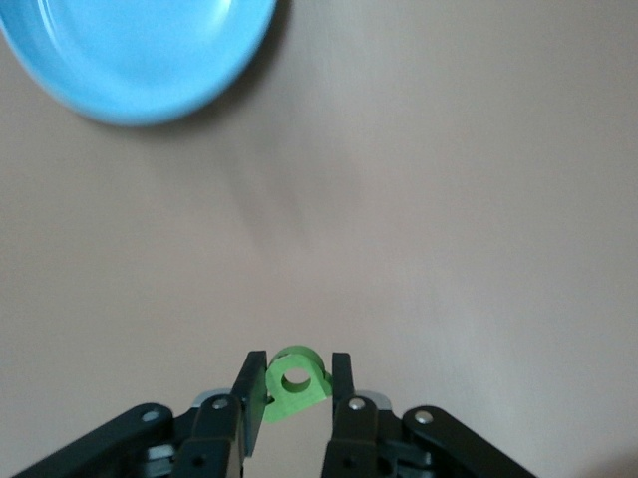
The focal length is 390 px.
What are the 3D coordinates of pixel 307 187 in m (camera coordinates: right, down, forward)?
(-0.010, -0.039, 0.272)

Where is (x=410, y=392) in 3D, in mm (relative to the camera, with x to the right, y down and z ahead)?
(65, 110, 283)

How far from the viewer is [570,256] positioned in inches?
10.30

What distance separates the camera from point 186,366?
0.297 m

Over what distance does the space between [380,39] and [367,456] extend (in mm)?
252

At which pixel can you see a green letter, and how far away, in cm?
(294, 384), 16.2 cm

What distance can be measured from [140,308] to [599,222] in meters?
0.334

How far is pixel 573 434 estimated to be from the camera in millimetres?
277

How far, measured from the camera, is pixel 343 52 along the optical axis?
0.850 feet

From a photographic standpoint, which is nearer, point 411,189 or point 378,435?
point 378,435

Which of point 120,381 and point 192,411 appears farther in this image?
point 120,381

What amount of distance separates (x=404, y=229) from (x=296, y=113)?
0.110m

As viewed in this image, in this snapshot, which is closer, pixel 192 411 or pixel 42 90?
pixel 192 411

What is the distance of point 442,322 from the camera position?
0.902 feet

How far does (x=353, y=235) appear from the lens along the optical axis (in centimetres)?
27.3

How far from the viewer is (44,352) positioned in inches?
12.09

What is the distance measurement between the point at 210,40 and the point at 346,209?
5.80 inches

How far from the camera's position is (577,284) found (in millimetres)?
264
